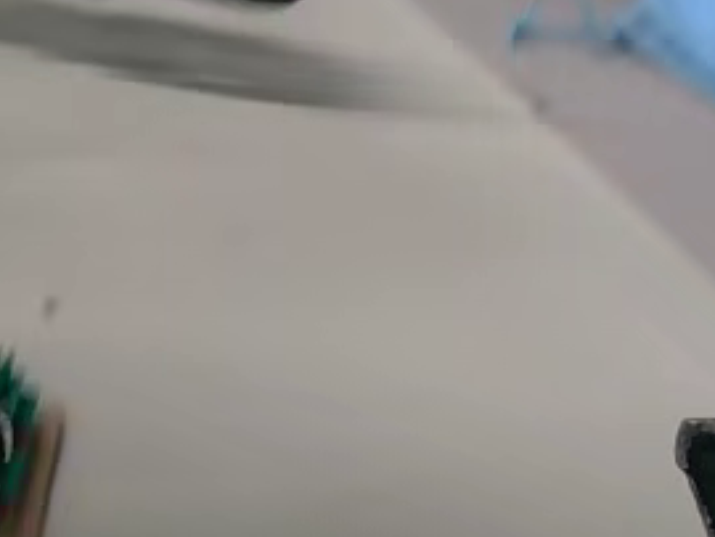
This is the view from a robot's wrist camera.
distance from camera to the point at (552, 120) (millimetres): 537
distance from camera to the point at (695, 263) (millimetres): 441
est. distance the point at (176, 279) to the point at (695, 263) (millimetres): 232
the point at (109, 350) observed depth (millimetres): 282
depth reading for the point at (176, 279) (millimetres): 319
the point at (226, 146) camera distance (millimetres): 403
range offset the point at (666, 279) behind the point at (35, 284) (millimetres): 122
